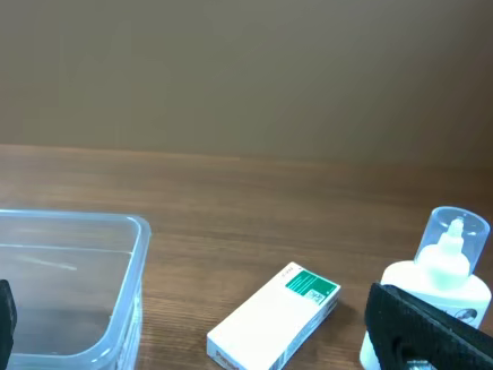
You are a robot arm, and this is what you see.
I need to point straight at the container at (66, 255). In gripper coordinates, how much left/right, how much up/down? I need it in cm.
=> 11.2 to the left, 12.3 down
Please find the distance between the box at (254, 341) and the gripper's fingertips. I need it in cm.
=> 20.6
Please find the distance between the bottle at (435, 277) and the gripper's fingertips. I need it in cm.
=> 19.6
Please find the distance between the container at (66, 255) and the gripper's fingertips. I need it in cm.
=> 23.9
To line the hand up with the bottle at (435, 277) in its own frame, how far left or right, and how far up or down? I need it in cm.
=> 14.4 to the right, 8.4 down
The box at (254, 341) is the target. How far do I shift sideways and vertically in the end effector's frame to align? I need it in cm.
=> 4.0 to the right, 16.1 down
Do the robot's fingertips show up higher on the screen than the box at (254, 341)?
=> yes
